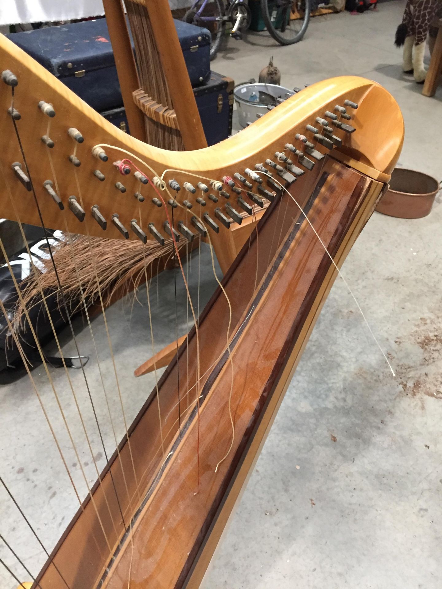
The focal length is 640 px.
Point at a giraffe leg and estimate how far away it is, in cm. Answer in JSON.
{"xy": [419, 62], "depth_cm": 319.4}
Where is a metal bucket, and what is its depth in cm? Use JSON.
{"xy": [256, 103], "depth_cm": 257.7}
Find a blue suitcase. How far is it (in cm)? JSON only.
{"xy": [96, 57], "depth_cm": 180.0}
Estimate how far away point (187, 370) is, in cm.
131.3
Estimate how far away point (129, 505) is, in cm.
119.8
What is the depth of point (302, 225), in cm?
138.7
